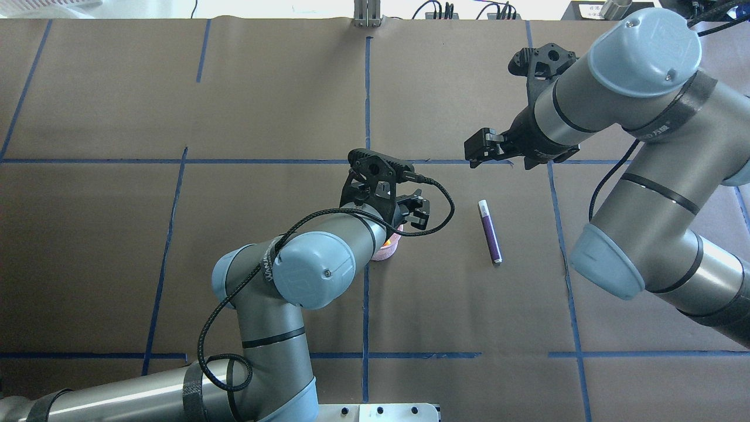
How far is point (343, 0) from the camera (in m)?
1.199
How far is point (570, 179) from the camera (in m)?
0.890
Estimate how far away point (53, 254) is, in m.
0.818
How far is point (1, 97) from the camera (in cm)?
93.7
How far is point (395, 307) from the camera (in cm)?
78.7
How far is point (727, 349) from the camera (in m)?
0.765
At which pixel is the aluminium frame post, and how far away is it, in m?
(367, 13), 0.992 m
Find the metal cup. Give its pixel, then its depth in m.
(612, 10), 1.075 m
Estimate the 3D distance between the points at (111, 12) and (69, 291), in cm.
83.4
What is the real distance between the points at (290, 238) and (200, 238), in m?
0.452
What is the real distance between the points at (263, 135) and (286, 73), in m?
0.172
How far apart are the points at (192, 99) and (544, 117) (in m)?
0.800
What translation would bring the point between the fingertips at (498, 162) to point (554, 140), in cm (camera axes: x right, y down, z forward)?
0.9, -0.4, -18.4
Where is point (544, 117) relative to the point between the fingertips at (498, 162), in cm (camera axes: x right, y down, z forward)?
-0.7, -2.8, -19.5
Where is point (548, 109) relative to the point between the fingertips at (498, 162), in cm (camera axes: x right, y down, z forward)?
-0.7, -3.4, -20.5
